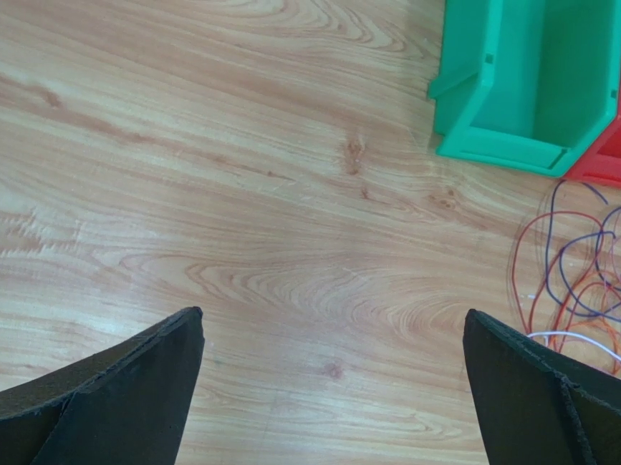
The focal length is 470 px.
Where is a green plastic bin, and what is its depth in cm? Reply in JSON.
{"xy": [524, 86], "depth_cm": 41.3}
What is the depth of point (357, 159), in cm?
36.7
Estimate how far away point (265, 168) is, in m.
0.344
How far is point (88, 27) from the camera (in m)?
0.304
